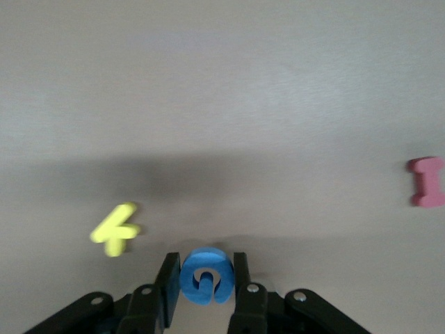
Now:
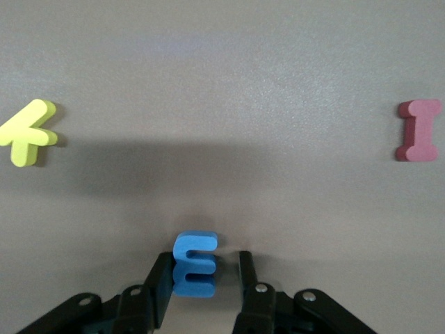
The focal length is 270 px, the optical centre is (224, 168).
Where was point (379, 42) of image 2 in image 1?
[384, 116]
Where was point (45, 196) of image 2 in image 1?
[132, 274]
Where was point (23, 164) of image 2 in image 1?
[115, 254]
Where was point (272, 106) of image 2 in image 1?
[303, 179]
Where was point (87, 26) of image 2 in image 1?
[150, 140]
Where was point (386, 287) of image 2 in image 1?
[422, 310]
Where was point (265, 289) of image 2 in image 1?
on the gripper
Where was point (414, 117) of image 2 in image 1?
[423, 173]
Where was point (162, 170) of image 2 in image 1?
[222, 242]
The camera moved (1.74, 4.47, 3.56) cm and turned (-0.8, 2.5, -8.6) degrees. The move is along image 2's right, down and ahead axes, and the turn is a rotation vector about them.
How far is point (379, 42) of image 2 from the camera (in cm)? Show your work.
Same point in image 1: (384, 116)
Lens distortion: small
Without the rotation = (384, 116) rotated by (0.8, -2.5, 8.6) degrees = (375, 137)
Disparity in y = 137 − 42 = 95 px
Pixels from centre = 137 − 168 = -31 px
Depth = (focal length × move down − pixels from centre × move ahead) / disparity = (270 × 4.47 − (-31) × 3.56) / 95 = (1206.9 − (-110.36)) / 95 = 1317.26 / 95 = 13.9 cm
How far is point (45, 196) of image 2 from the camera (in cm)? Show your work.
Same point in image 1: (132, 274)
Lens distortion: small
Without the rotation = (132, 274) rotated by (0.8, -2.5, 8.6) degrees = (104, 255)
Disparity in x = 104 − 45 = 59 px
Pixels from centre = 104 − 224 = -120 px
Depth = (focal length × move right − pixels from centre × move ahead) / disparity = (270 × 1.74 − (-120) × 3.56) / 59 = (469.8 − (-427.2)) / 59 = 897 / 59 = 15.2 cm
